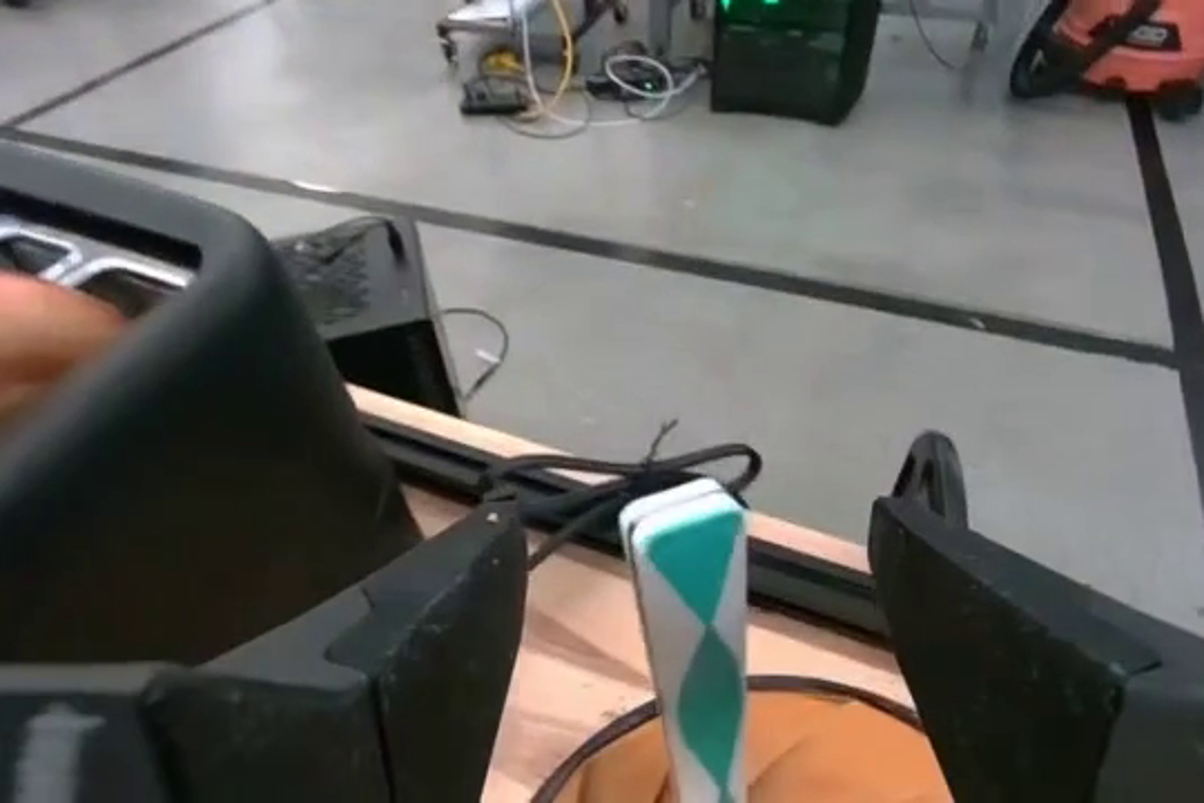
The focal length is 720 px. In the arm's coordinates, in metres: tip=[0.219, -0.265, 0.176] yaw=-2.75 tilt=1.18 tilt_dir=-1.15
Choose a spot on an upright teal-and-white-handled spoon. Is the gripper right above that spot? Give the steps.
Upright teal-and-white-handled spoon: at (685, 607)
Spot straight below the gripper: (699, 529)
Error right in the image ~ -0.003 m
Error up in the image ~ -0.010 m
Image right, in the arm's axes = (cos(yaw), sin(yaw)) = (cos(-2.75), sin(-2.75)) = (-0.924, -0.382)
Image up, in the arm's axes = (-sin(yaw), cos(yaw)) = (0.382, -0.924)
Move = error right * image right + error up * image up = -0.003 * (-0.924, -0.382) + (-0.010) * (0.382, -0.924) = (-0.001, 0.010) m
New position = tip + move = (0.219, -0.265) + (-0.001, 0.010) = (0.218, -0.255) m
Length of the move = sqrt((-0.001)**2 + 0.010**2) = 0.010 m
Lined up (within 0.02 m)? 0.010 < 0.02, so yes
